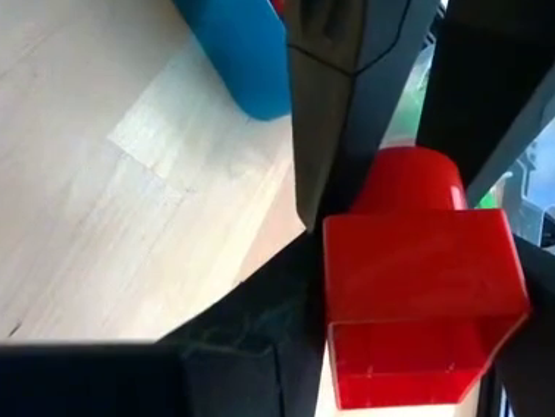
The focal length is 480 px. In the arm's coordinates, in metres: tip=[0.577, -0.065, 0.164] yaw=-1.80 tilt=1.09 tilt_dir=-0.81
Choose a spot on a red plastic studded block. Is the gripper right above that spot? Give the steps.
Red plastic studded block: pixel (425, 278)
Where the gripper would land: (105, 323)
Offset right in the image: about -0.021 m, after correcting for the viewing angle (in raw pixels, the point is right of the landing spot)
Offset up in the image: about -0.015 m, after correcting for the viewing angle (in raw pixels, the point is above the landing spot)
Image right, in the arm's axes = (cos(yaw), sin(yaw)) = (cos(-1.80), sin(-1.80)) = (-0.227, -0.974)
Image up, in the arm's axes = (-sin(yaw), cos(yaw)) = (0.974, -0.227)
Move = offset right * image right + offset up * image up = -0.021 * (-0.227, -0.974) + (-0.015) * (0.974, -0.227) = (-0.010, 0.024) m
Goal = tip + move = (0.577, -0.065) + (-0.010, 0.024) = (0.567, -0.041) m
Length of the move = sqrt((-0.010)^2 + 0.024^2) = 0.026 m
Lined up (within 0.02 m)? 0.026 >= 0.02, so no
